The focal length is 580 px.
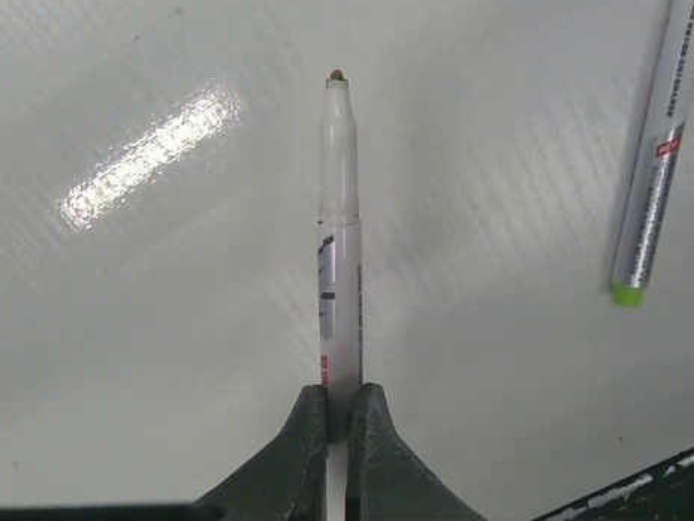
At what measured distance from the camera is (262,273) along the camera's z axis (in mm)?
182

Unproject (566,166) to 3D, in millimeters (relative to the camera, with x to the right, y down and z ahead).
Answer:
(64, -27, 169)

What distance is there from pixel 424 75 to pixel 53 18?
0.097 meters

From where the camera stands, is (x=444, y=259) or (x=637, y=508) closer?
(x=444, y=259)

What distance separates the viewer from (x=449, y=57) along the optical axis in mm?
159

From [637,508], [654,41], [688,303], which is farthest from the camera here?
[637,508]

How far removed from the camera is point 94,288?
184 mm

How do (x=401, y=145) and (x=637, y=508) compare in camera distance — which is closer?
(x=401, y=145)

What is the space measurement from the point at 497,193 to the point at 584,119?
0.104 feet

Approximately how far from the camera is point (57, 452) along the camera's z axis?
8.15 inches

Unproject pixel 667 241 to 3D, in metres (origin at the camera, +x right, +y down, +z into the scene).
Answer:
(0.101, -0.006, 0.177)

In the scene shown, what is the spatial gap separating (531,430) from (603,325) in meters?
0.046

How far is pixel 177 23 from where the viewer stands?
157 mm

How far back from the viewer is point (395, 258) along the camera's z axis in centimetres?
18.0

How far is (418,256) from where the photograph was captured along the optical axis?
179mm

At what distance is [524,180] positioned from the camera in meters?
0.170

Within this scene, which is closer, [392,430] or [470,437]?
[392,430]

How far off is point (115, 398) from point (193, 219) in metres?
0.072

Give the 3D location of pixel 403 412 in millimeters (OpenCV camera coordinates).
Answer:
(20, 53, 200)

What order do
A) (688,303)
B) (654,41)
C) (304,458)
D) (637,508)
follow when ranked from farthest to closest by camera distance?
(637,508) > (688,303) > (654,41) > (304,458)

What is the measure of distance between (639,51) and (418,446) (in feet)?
0.472

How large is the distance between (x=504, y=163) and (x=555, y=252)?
0.108 feet

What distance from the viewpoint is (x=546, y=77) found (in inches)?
6.31
